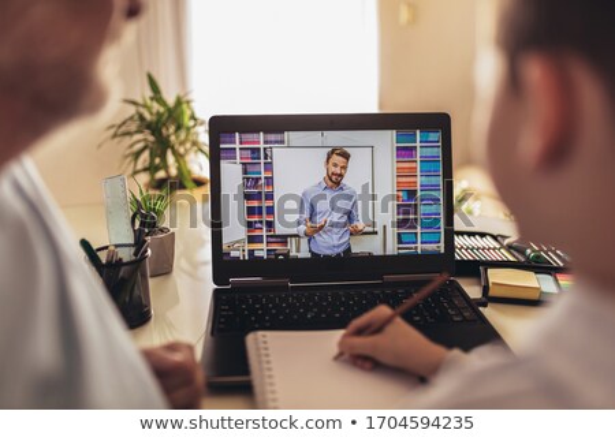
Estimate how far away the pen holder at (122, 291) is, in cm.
77.5
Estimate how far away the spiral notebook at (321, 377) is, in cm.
62.4
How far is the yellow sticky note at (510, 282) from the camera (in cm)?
83.0
